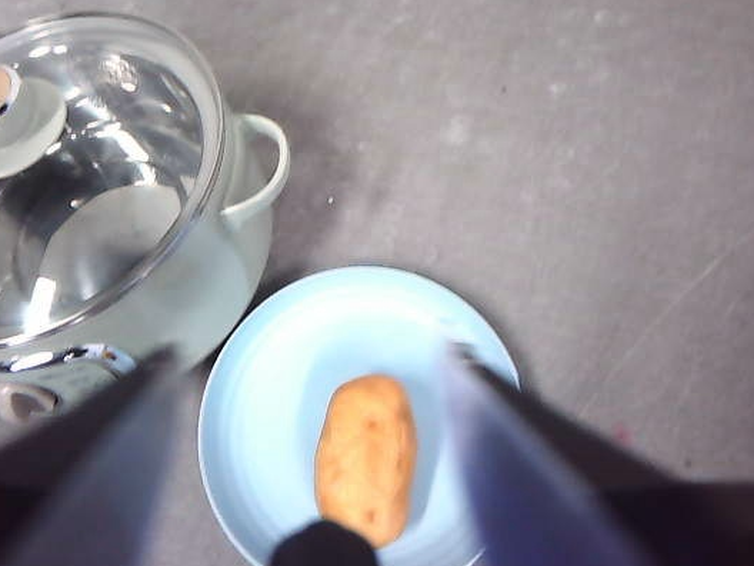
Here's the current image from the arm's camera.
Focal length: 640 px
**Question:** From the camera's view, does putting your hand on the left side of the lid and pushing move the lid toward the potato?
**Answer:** Yes

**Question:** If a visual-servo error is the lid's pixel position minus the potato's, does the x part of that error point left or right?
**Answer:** Left

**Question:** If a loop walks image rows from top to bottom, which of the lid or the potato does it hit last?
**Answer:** The potato

